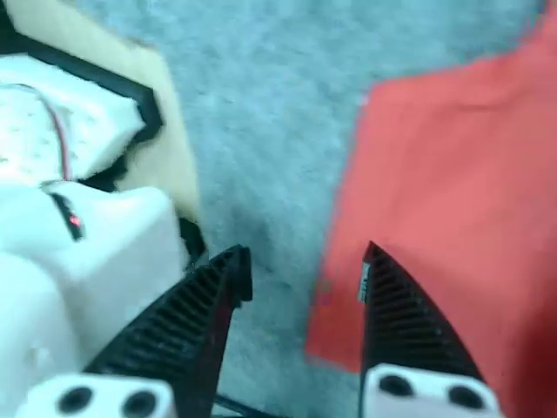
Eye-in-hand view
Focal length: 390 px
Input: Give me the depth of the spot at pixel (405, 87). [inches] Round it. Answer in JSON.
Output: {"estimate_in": 4}
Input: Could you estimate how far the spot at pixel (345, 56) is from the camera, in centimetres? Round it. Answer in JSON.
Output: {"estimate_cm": 11}
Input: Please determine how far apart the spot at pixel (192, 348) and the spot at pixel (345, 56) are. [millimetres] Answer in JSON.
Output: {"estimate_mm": 87}
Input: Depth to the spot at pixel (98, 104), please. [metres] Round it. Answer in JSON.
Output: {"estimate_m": 0.13}
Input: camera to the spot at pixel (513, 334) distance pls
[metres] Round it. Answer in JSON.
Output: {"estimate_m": 0.13}
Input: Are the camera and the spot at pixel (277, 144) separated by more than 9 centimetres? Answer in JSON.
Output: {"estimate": true}
